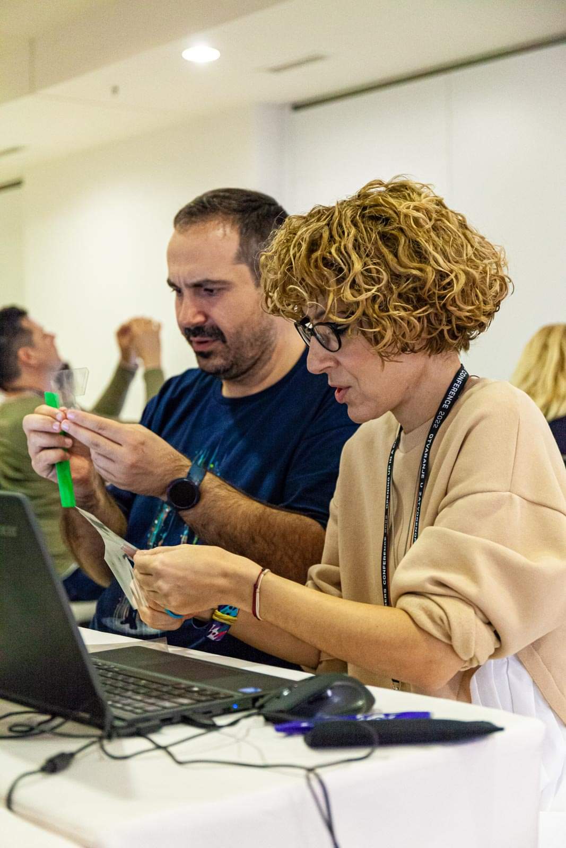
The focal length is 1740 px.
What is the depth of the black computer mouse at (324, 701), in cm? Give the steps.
Opposite edges: (260, 710), (374, 699)
Physical size: about 10.2 cm
Size in the image = sqrt((374 - 260)^2 + (710 - 699)^2) = 115 px
Depth = focal length * physical size / size in the image = 1740 * 10.2 / 115 = 154.3 cm
